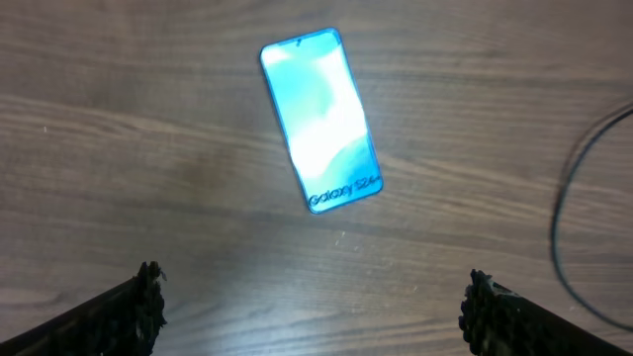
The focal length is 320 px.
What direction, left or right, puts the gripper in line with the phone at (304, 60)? Left.
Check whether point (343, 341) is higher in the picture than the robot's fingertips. No.
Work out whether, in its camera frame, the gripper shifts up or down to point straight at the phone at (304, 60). Up.
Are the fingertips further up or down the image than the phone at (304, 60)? Down.
